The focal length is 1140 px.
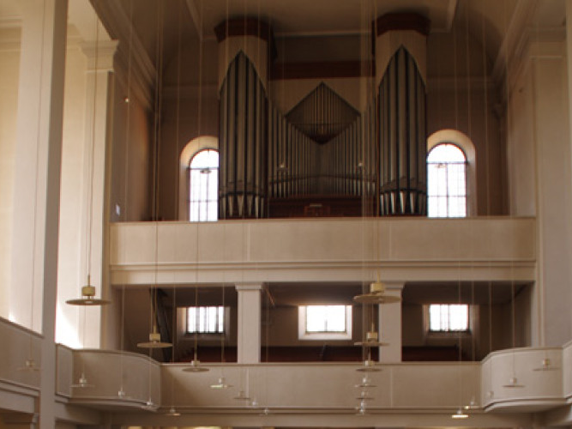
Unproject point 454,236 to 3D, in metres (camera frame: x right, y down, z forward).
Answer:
(3.44, 0.45, 23.21)

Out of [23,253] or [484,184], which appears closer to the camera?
[23,253]

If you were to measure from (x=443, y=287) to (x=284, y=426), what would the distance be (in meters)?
4.64

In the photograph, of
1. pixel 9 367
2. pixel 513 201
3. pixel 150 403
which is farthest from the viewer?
pixel 513 201

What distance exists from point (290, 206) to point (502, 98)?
5720 millimetres

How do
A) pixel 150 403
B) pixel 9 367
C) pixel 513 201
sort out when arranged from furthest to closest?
1. pixel 513 201
2. pixel 150 403
3. pixel 9 367

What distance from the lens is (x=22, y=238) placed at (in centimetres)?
1852

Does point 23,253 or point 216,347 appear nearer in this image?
point 23,253

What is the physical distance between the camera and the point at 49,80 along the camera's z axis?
61.1 ft

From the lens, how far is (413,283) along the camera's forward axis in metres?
23.9

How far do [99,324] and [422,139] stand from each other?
26.0ft

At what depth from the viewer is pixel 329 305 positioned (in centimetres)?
2818

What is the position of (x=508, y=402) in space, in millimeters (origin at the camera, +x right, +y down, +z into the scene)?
(3964, 3348, 20280)

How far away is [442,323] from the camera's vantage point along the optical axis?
27904mm

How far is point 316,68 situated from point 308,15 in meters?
1.28

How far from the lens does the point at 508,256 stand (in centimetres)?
2285

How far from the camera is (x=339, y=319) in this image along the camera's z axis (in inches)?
1115

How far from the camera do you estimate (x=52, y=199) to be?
62.0 ft

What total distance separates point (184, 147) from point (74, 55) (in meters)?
5.02

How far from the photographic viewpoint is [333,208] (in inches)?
1012

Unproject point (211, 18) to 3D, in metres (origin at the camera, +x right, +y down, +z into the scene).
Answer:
(-1.75, -4.60, 26.64)

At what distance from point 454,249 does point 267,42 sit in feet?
23.5

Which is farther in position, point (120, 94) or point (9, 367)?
point (120, 94)
